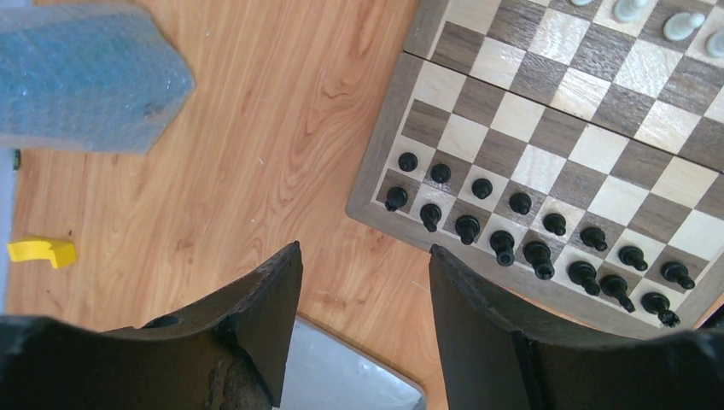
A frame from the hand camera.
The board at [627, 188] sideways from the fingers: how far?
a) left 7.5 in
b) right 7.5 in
b
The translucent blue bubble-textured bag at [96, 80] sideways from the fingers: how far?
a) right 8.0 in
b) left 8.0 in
b
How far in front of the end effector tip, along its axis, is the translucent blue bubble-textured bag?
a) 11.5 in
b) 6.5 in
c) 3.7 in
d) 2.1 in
b
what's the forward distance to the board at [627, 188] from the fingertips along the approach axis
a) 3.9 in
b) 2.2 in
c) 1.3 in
a
